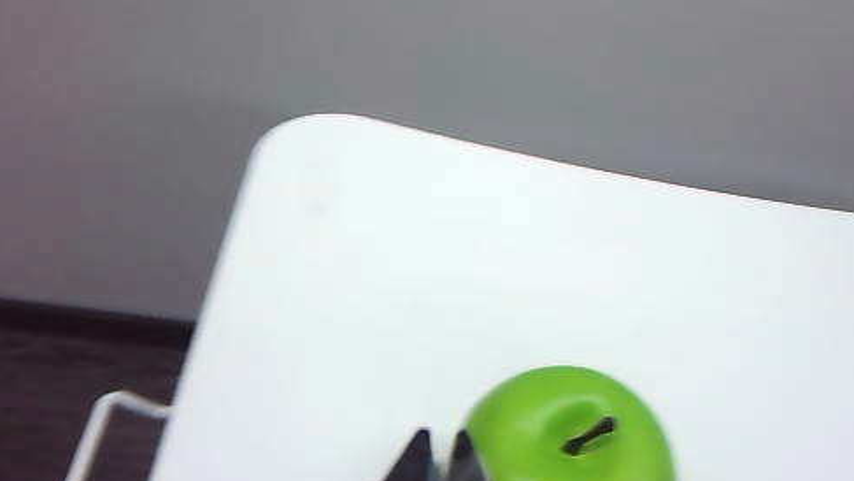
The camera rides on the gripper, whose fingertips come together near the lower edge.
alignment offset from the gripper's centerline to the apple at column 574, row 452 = right 2.8 cm, then down 14.6 cm
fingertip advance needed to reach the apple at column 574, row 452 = 12.4 cm
